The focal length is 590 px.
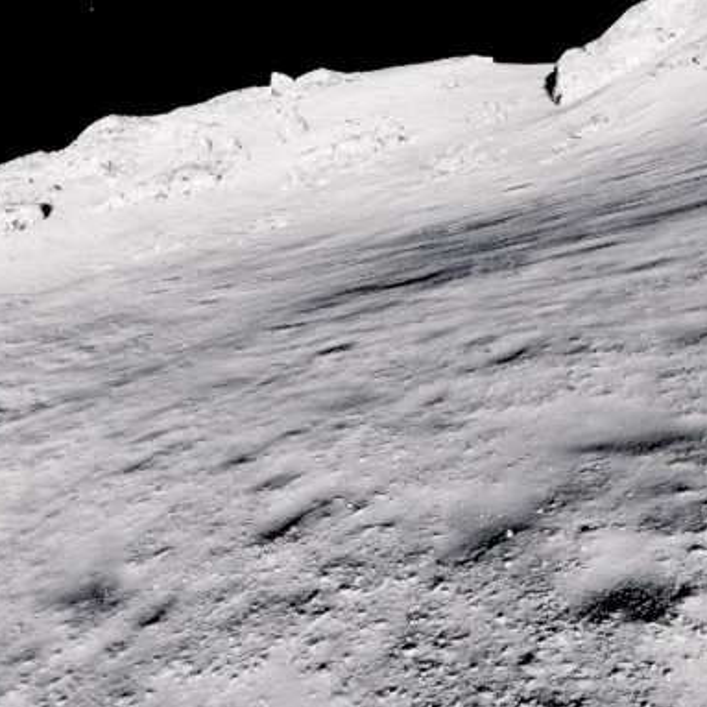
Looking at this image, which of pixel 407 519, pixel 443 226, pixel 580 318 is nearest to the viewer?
pixel 407 519

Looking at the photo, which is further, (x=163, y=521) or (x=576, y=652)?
(x=163, y=521)

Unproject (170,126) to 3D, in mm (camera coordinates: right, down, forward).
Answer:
(-20345, -25230, 62560)

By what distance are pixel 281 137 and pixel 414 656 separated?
55.0 m

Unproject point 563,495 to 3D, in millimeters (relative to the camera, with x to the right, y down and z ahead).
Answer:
(1704, 1152, 5112)

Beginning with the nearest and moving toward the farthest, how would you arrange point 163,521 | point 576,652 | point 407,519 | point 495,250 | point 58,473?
point 576,652 < point 407,519 < point 163,521 < point 58,473 < point 495,250

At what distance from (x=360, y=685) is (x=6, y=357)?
2256cm

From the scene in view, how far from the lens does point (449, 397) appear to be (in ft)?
25.6

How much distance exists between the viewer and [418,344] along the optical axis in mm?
10320

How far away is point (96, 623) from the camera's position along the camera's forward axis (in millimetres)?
5722

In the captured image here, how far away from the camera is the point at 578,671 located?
11.9ft

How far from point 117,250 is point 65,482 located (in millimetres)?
35865

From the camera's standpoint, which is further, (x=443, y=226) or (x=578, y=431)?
(x=443, y=226)

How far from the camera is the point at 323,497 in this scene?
637cm

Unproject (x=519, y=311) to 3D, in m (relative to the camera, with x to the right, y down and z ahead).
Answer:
(2.82, -0.77, 10.50)

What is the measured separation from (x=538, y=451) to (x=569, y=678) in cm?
255

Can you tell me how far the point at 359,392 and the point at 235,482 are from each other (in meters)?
2.45

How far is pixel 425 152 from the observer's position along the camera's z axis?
1786 inches

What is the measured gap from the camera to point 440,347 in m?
9.79

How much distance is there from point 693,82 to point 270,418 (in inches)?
1587

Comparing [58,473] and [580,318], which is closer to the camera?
[580,318]

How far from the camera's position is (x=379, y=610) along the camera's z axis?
459 centimetres

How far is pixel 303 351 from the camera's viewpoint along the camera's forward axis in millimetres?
12178
